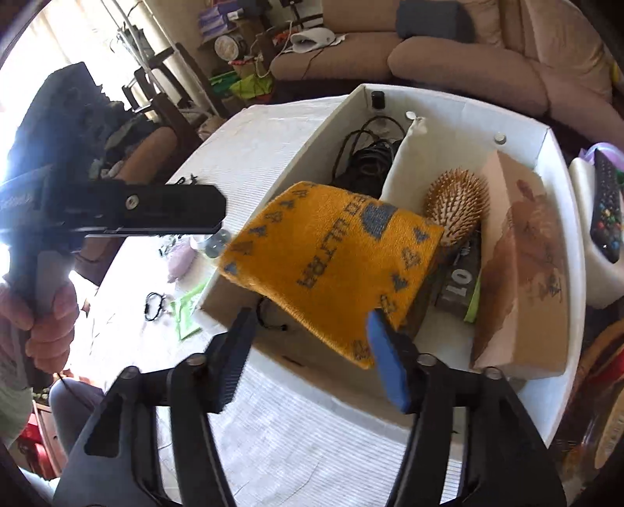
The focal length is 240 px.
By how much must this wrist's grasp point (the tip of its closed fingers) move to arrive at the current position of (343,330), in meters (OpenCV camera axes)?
(0.019, 0.012, 0.011)

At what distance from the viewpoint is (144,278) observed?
405 mm

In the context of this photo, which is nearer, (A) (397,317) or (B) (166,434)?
(A) (397,317)

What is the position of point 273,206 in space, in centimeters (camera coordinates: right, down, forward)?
(-2.8, -3.4, 18.1)

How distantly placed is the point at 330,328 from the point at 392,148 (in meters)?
0.226

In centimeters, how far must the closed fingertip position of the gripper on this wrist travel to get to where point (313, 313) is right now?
1.6

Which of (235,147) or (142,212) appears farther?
(235,147)

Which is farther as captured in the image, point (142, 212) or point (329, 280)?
point (329, 280)

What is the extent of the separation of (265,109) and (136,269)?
54.2 centimetres

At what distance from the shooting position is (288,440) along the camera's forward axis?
204 mm

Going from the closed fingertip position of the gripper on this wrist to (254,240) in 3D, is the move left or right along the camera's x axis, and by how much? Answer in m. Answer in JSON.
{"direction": "left", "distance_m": 0.039}

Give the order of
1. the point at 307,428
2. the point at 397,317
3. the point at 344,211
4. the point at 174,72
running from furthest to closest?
1. the point at 174,72
2. the point at 307,428
3. the point at 344,211
4. the point at 397,317

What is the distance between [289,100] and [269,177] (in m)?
0.962

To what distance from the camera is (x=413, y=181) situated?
0.752 ft

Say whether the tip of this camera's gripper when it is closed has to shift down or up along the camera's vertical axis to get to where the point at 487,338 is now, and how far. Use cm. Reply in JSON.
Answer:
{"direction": "down", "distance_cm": 2.7}

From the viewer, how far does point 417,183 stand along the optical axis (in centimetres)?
23.1

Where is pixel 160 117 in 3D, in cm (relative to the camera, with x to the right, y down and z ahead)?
(-71.4, -63.4, 85.2)

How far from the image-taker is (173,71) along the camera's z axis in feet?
3.866

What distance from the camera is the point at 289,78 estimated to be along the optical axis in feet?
3.097

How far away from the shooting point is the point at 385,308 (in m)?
0.138

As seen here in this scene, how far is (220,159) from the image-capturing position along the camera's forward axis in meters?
0.522

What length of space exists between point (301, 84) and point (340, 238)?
112.1 cm

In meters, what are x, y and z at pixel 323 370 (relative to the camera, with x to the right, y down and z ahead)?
(0.013, 0.120, 0.222)

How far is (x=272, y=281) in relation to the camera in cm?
15.2

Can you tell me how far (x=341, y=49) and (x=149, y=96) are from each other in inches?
40.55

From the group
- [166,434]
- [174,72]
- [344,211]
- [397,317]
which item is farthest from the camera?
[174,72]

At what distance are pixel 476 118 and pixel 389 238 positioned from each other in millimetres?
281
